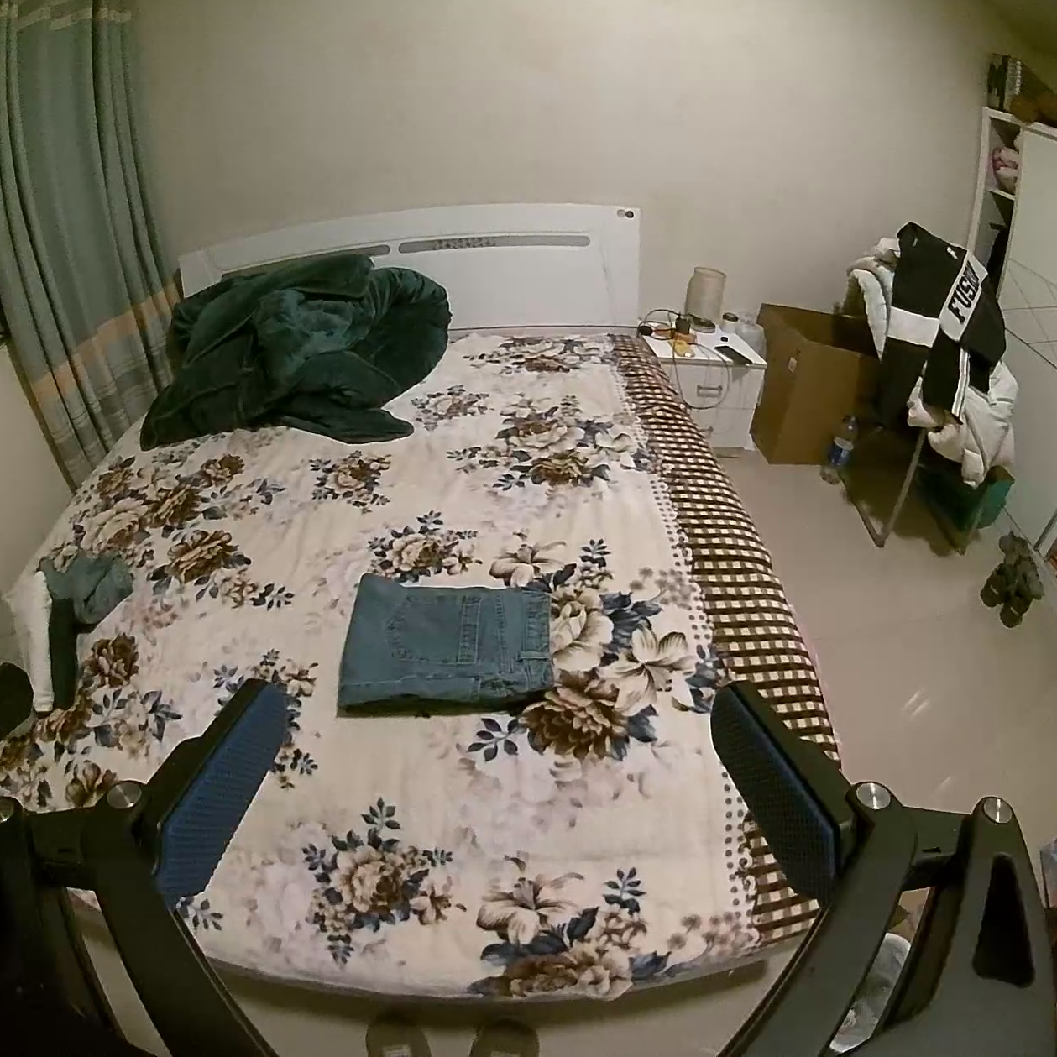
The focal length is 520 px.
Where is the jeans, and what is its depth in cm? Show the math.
Pixel: (459, 646)
Opposite edges: (346, 641), (549, 641)
Size in pixels = 549 - 346 = 203 px
Physical size ~ 31.6 cm
Distance = focal length * physical size / size in pixels = 520 * 31.6 / 203 = 80.9 cm
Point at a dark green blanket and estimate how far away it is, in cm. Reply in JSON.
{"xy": [311, 346], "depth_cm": 124.7}
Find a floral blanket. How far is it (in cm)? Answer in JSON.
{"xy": [572, 842], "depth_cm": 59.6}
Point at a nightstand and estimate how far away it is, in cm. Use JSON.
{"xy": [720, 391], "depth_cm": 185.1}
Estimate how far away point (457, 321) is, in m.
1.86
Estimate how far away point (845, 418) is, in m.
1.89
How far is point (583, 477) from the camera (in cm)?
112.9
